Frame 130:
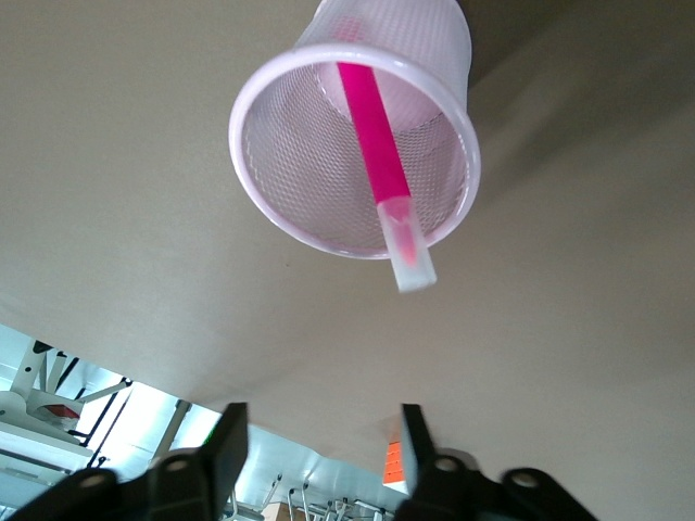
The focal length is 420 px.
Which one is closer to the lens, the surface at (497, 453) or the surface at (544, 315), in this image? The surface at (544, 315) is closest.
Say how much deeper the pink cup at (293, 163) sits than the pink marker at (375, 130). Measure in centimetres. Looks like 2.5 cm.
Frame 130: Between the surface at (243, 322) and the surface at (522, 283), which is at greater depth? Probably the surface at (243, 322).
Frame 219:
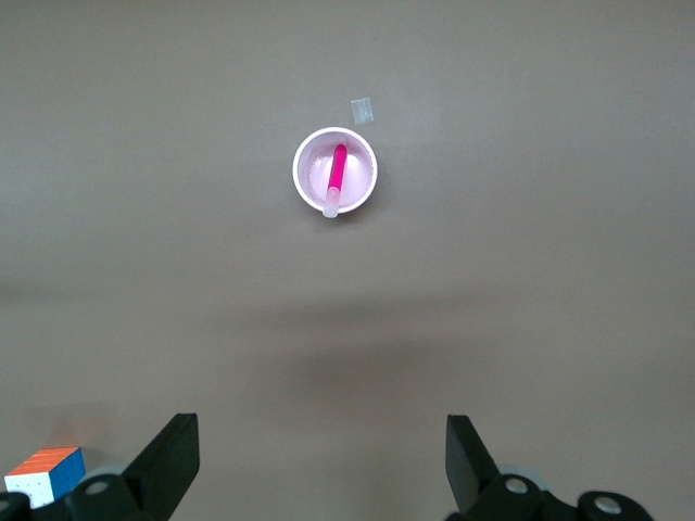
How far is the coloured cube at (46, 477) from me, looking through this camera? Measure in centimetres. That's 55.0 cm.
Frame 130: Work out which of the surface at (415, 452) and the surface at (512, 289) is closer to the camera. Closer: the surface at (415, 452)
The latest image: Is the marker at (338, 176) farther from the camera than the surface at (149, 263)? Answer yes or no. no
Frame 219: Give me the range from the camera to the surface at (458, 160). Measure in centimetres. 53.4 cm.
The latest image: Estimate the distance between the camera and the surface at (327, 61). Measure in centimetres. About 52.1 cm from the camera.
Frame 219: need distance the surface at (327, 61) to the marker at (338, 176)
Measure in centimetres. Close to 16.3 cm.
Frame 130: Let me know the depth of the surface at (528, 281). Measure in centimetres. 31.2 cm from the camera.
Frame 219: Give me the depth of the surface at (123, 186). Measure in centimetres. 55.1 cm or so.
